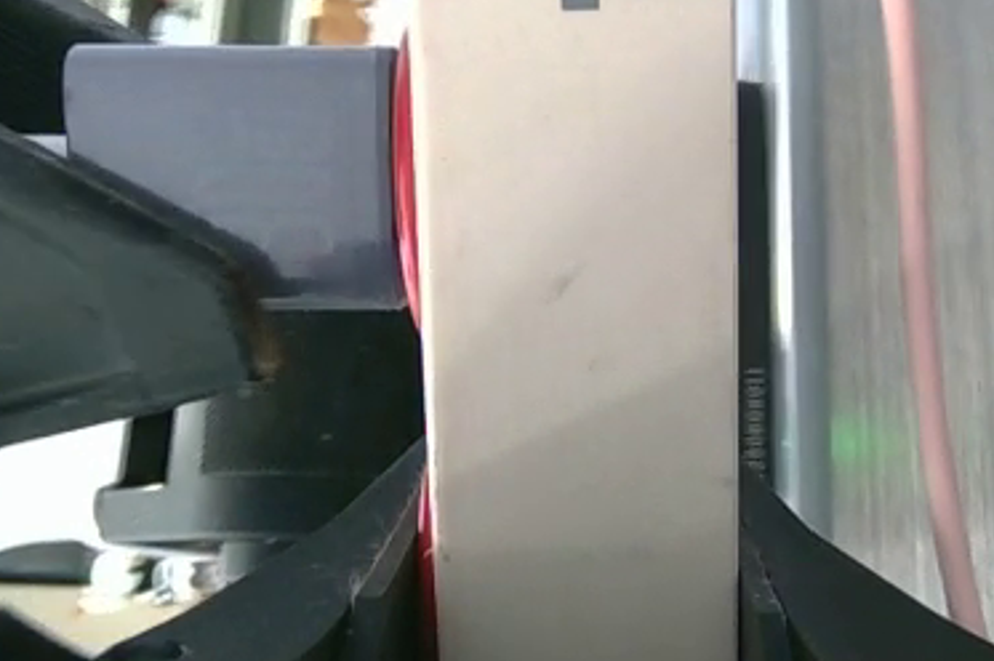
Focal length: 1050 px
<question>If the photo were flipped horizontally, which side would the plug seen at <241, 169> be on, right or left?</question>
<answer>right</answer>
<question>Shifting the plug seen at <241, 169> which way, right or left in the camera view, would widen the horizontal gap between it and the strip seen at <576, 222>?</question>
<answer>left</answer>
